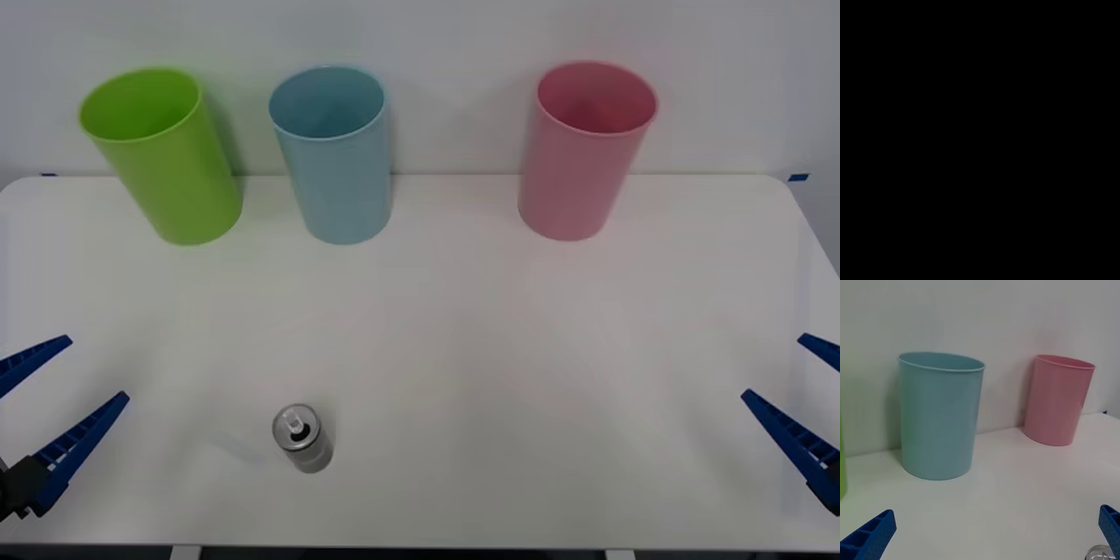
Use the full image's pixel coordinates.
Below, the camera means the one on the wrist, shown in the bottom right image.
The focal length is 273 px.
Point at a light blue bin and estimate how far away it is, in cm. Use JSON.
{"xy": [940, 415], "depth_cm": 48.7}
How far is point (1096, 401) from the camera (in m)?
1.06
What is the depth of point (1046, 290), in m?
0.69
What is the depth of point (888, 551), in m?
0.38
